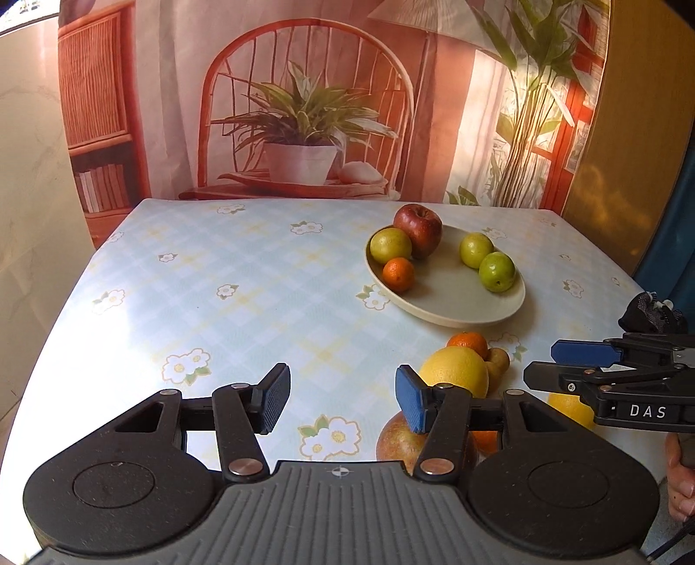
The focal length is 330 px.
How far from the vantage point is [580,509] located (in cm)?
3.8

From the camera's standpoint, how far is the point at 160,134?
50.1 cm

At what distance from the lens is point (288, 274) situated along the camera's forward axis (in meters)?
0.363

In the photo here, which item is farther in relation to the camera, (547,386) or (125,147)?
(125,147)

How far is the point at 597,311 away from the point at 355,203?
42.1 cm

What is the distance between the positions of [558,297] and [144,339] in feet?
1.632

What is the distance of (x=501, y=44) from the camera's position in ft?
1.486

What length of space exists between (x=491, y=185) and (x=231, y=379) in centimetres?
70.2

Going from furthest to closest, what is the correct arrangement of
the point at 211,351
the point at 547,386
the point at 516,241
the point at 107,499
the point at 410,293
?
1. the point at 516,241
2. the point at 410,293
3. the point at 211,351
4. the point at 547,386
5. the point at 107,499

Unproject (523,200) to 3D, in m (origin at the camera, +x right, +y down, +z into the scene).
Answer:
(0.461, -0.238, 0.706)

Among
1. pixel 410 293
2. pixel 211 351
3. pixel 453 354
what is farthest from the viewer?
pixel 410 293

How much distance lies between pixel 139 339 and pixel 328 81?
50.9 centimetres

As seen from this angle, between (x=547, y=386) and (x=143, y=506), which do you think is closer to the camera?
(x=143, y=506)

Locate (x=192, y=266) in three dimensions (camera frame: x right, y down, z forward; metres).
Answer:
(-0.178, -0.034, 0.362)

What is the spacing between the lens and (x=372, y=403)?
0.247m

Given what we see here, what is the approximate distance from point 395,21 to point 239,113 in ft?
1.101

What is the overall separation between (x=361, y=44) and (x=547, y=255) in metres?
0.485

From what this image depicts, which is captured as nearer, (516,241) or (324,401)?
(324,401)

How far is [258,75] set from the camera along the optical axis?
46.8 centimetres

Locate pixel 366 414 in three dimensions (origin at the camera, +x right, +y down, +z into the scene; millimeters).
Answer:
(20, 92, 239)

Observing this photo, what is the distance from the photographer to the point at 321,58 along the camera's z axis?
46.0 centimetres

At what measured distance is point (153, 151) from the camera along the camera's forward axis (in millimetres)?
518

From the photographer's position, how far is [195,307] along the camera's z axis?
1.018 feet
